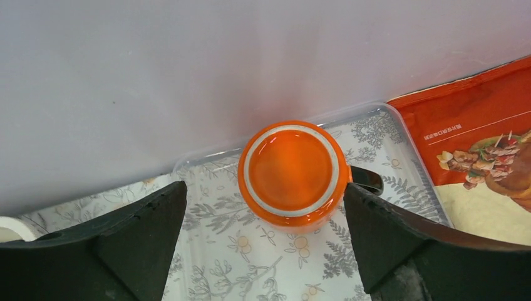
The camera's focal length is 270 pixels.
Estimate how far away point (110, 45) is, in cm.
13.4
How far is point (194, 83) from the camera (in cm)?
18.1
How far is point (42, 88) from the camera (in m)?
0.150
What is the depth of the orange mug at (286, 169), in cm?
20.3
